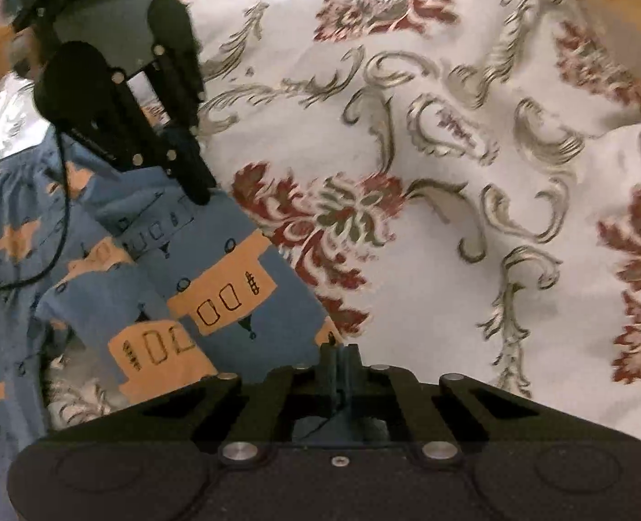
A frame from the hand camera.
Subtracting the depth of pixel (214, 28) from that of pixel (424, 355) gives -4.4 in.
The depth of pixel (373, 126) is 9.4 in.
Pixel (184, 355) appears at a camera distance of 6.3 in.
